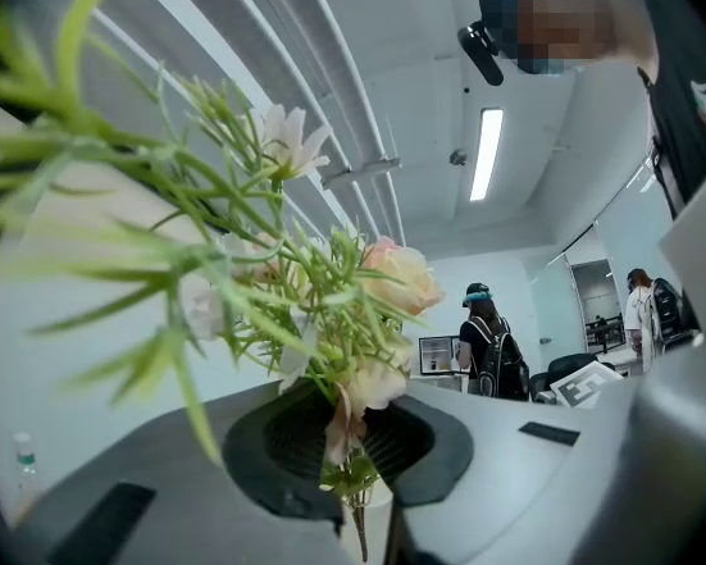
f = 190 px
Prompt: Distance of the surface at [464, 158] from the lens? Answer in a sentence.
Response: From the viewpoint of this photo, the surface at [464, 158] is 1.68 m away.

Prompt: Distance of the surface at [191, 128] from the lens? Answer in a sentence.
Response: From the viewpoint of this photo, the surface at [191, 128] is 0.44 m away.

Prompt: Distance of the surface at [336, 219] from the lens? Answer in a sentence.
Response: From the viewpoint of this photo, the surface at [336, 219] is 1.30 m away.

